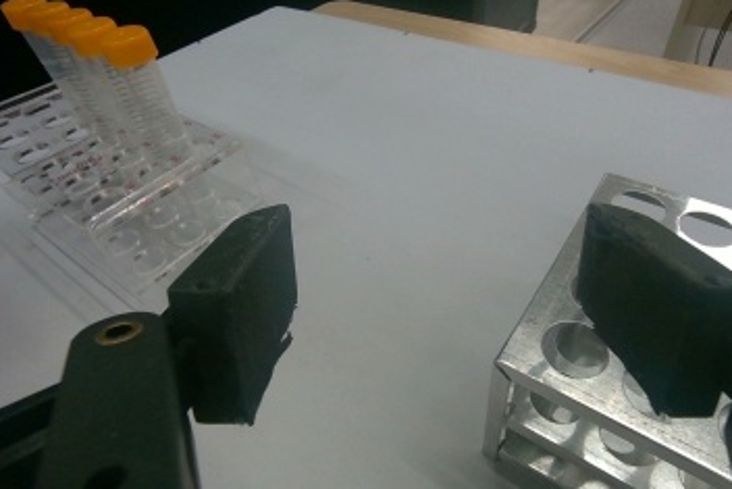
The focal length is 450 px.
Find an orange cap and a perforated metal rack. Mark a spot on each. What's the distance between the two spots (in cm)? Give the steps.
Orange cap: pixel (127, 44), depth ≈ 19.4 cm
Perforated metal rack: pixel (574, 429), depth ≈ 15.0 cm
Difference across the image ≈ 23.0 cm
Depth difference = 19.4 - 15.0 = 4.4 cm
Total distance = sqrt(difference across the image^2 + depth difference^2) = sqrt(23.0^2 + 4.4^2) = 23.4 cm
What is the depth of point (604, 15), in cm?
231.0
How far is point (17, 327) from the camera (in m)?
0.24
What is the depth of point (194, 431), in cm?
19.4
